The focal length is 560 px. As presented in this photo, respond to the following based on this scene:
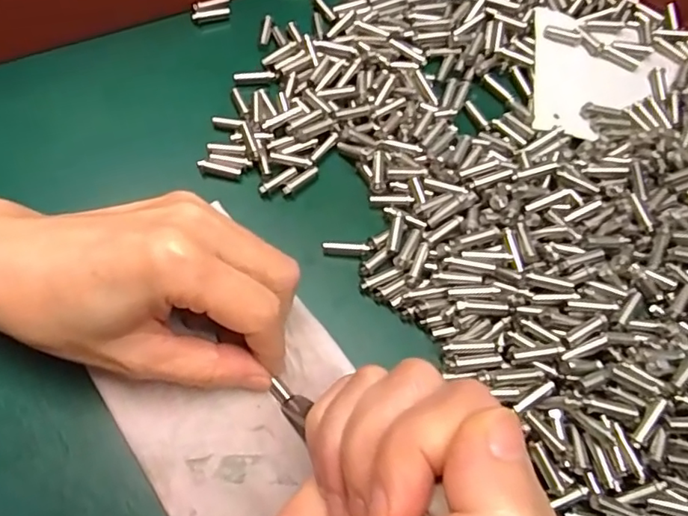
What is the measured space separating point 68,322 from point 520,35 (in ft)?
0.922

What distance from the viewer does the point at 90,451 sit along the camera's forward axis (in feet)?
0.682

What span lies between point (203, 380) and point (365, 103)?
163mm

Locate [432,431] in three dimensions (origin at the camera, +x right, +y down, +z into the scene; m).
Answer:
(0.020, 0.040, 0.132)

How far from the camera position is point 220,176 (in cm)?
26.8

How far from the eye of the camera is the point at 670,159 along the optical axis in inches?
11.12

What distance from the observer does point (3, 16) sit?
27.0 centimetres

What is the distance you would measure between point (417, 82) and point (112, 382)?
20.8 cm

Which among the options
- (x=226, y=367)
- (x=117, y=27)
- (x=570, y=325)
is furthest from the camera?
(x=117, y=27)

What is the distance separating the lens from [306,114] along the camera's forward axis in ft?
0.915

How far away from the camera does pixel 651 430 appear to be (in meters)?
0.217

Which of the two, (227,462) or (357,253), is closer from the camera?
(227,462)

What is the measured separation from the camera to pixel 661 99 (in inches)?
12.13

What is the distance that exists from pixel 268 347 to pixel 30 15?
21.7 cm

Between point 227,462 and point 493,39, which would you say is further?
point 493,39

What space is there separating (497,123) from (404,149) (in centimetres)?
5.6

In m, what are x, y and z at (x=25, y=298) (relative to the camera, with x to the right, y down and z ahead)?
(-0.105, 0.013, 0.180)

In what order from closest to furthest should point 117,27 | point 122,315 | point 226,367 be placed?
point 122,315 → point 226,367 → point 117,27

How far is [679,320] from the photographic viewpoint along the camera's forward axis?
0.247 meters

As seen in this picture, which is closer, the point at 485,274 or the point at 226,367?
the point at 226,367

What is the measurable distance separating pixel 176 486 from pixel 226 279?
0.082 meters

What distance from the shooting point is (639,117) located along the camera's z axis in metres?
0.299

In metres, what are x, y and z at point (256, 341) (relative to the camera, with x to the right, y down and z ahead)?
(-0.031, 0.029, 0.197)
